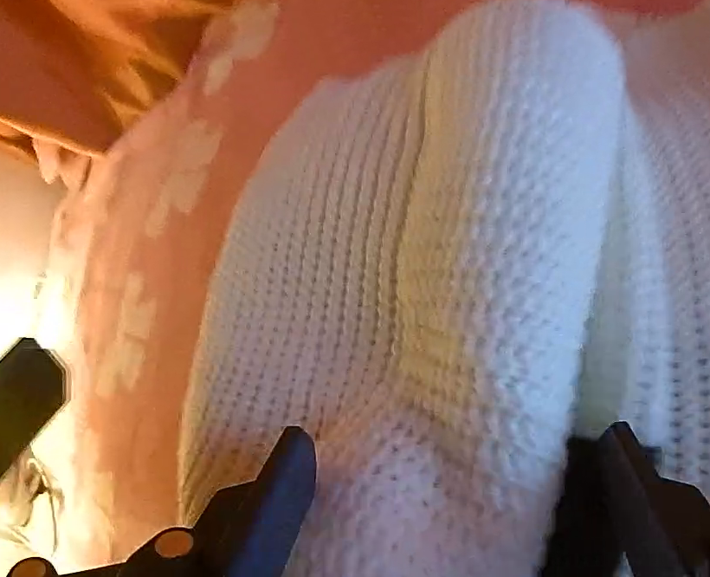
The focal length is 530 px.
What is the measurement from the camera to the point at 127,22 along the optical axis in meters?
0.428

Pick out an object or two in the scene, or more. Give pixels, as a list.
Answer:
- garment (506, 258)

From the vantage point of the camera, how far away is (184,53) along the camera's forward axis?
1.625 ft

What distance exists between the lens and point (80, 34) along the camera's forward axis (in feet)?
1.447

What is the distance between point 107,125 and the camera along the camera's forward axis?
0.579 meters

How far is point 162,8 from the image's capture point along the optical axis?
425 millimetres
